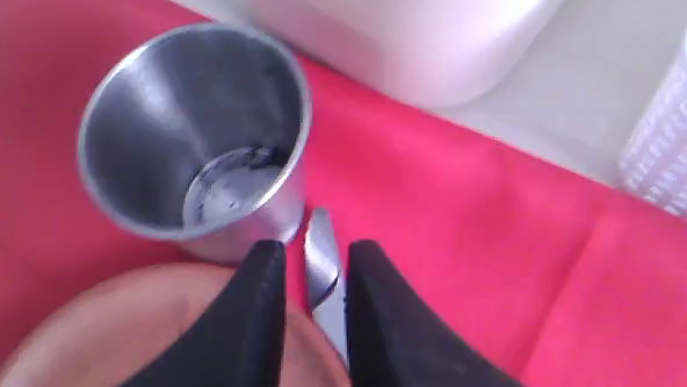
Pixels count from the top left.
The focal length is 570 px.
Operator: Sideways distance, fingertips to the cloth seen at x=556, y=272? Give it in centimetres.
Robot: 9.4 right
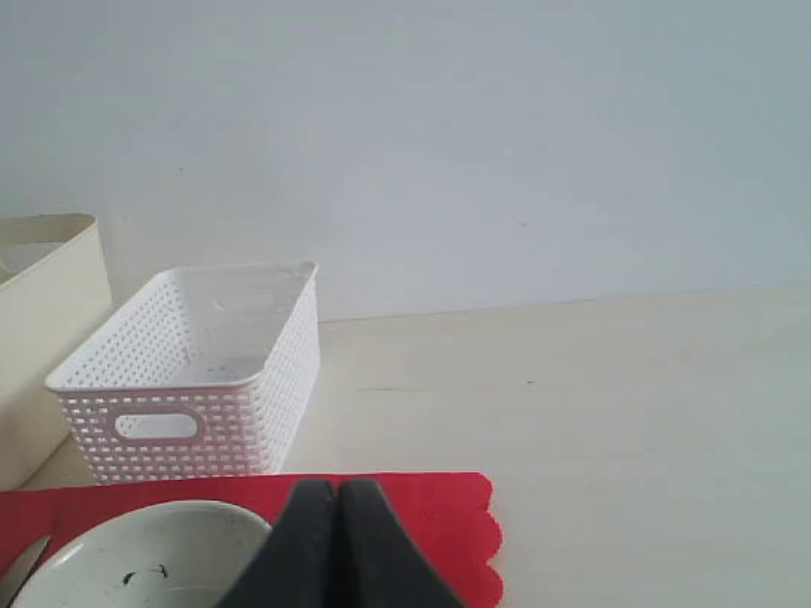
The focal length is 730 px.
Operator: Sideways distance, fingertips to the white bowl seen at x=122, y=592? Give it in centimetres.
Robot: 11.0 left
